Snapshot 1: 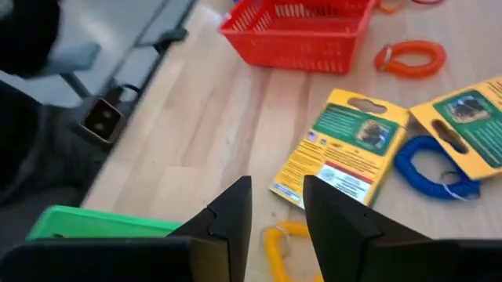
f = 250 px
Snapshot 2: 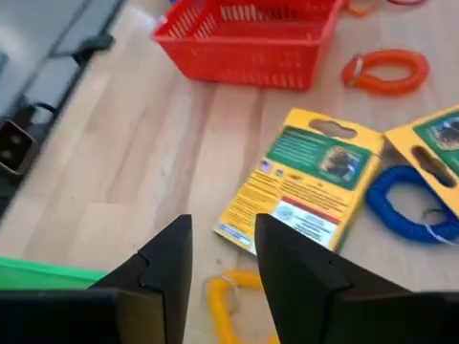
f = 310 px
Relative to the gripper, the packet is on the right.
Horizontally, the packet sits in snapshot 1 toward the right.
